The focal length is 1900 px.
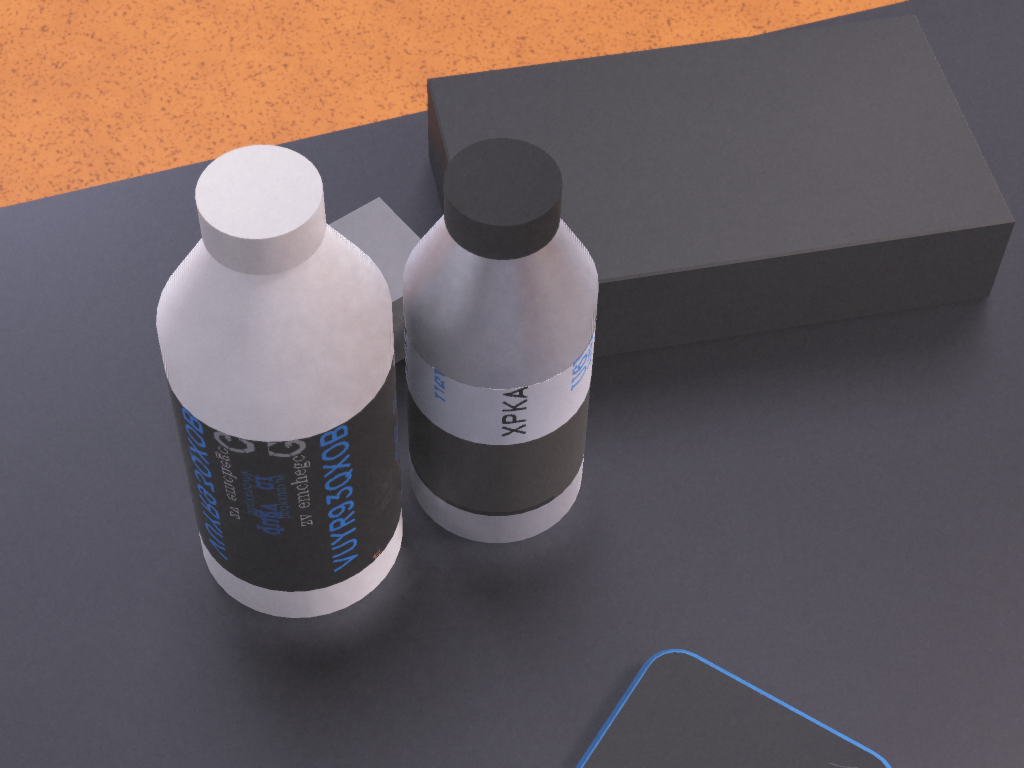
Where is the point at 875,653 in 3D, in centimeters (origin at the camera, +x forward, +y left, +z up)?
(54.8, -10.5, -7.8)

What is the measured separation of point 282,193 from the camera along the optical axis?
449mm

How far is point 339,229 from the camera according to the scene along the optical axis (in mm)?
600

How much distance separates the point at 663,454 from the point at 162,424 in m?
0.16

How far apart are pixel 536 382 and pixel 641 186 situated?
119 mm

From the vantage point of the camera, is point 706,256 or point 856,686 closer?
point 856,686

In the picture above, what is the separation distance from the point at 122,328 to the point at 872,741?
26.8cm

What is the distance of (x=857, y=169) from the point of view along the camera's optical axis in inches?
23.97

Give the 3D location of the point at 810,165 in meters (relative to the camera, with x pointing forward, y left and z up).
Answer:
(0.609, -0.096, 0.070)

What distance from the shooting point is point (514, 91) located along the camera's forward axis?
0.63 m

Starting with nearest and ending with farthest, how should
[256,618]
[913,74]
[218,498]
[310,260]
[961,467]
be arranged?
[310,260], [218,498], [256,618], [961,467], [913,74]

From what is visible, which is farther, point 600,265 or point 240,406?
point 600,265

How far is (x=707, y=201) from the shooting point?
1.966ft

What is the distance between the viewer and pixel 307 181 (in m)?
0.45

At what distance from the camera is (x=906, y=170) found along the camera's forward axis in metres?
0.61

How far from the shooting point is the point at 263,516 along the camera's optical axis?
50.8 cm

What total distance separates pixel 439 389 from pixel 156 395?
124 millimetres

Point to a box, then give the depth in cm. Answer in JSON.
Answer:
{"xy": [750, 178], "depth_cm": 60.6}
